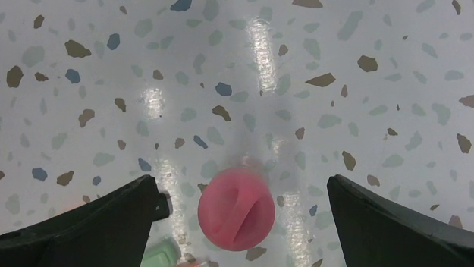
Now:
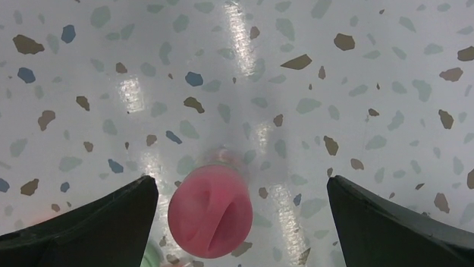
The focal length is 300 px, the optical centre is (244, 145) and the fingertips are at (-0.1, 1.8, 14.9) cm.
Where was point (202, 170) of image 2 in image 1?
[230, 171]
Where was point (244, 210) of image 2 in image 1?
[267, 210]
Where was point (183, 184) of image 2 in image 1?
[211, 183]
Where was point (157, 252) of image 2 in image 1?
[175, 249]
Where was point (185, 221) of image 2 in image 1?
[213, 215]
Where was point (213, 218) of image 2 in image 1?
[240, 213]
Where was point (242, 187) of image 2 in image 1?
[266, 189]
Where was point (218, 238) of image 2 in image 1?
[242, 233]
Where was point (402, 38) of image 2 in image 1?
[424, 63]
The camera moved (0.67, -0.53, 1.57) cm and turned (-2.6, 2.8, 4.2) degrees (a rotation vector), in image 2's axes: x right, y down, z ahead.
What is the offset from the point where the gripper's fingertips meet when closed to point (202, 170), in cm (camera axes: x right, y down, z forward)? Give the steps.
Match in image 1: (230, 171)
Lens distortion: small
With the camera's turn undone = (230, 171) rotated by (2.6, -2.8, -4.2) degrees = (217, 159)
Parallax in x = 217 - 202 = 15 px
Pixels from centre = 217 - 244 = -27 px
Depth = (focal length * move right - pixels from centre * move ahead) / parallax = (300 * 0.67 - (-27) * 1.57) / 15 = (201 - (-42.39)) / 15 = 243.39 / 15 = 16.2 cm
Right of the camera = (x - centre x) * depth / focal length = (202 - 244) * 16.2 / 300 = -2.3 cm
Down from the camera = (y - centre y) * depth / focal length = (170 - 145) * 16.2 / 300 = 1.4 cm
From the fingertips = (right, down, depth) - fingertips = (-2.3, 1.4, 16.2) - (-0.1, 1.8, 14.9) = (-2.2, -0.4, 1.3) cm
Between the fingers? maybe
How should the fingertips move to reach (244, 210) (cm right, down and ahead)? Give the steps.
Match in image 1: (267, 210)
Lens distortion: small
With the camera's turn undone = (267, 210) rotated by (2.6, -2.8, -4.2) degrees = (256, 194)
Parallax in y = 194 - 210 = -16 px
Pixels from centre = 194 - 145 = 49 px
Depth = (focal length * move down - pixels from centre * move ahead) / parallax = (300 * (-0.53) - 49 * 1.57) / (-16) = (-159 - 76.93) / (-16) = -235.93 / (-16) = 14.7 cm
Right of the camera = (x - centre x) * depth / focal length = (244 - 244) * 14.7 / 300 = 0.0 cm
Down from the camera = (y - centre y) * depth / focal length = (210 - 145) * 14.7 / 300 = 3.2 cm
From the fingertips = (right, down, depth) - fingertips = (0.0, 3.2, 14.7) - (-0.1, 1.8, 14.9) = (0.1, 1.4, -0.2) cm
Between the fingers? yes
